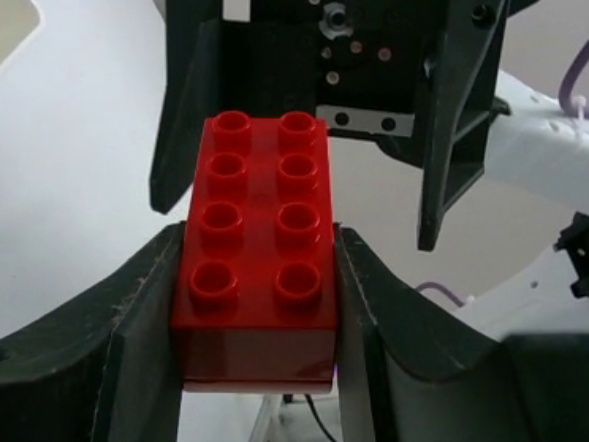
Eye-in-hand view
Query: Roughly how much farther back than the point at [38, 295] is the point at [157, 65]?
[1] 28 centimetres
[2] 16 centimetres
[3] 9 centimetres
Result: 1
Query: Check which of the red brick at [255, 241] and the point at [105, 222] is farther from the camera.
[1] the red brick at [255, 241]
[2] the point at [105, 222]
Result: 2
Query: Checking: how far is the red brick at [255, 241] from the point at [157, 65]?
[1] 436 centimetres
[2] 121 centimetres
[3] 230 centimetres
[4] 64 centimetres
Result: 4
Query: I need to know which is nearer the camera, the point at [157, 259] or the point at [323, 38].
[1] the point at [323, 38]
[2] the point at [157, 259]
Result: 2
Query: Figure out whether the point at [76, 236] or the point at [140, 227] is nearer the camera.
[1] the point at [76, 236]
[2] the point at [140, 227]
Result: 1
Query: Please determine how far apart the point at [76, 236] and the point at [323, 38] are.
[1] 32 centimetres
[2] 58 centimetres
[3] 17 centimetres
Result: 1
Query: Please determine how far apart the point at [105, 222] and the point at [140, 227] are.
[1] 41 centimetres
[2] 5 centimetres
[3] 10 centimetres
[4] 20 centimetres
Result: 2
